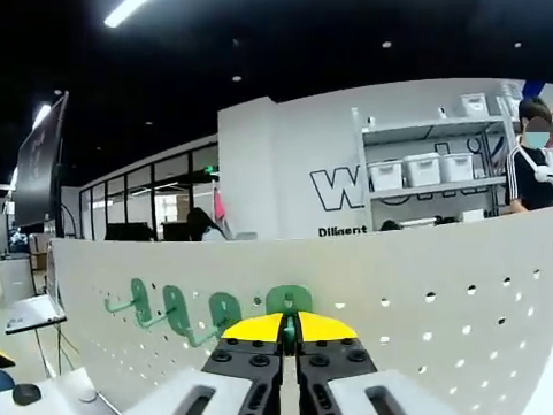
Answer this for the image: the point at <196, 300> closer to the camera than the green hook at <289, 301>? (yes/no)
no
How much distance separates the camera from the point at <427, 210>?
Depth: 210.8 cm.
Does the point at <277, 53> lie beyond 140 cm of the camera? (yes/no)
yes
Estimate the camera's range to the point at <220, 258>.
Roughly 15.7 cm.
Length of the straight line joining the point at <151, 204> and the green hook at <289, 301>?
About 476.3 cm, straight-line.
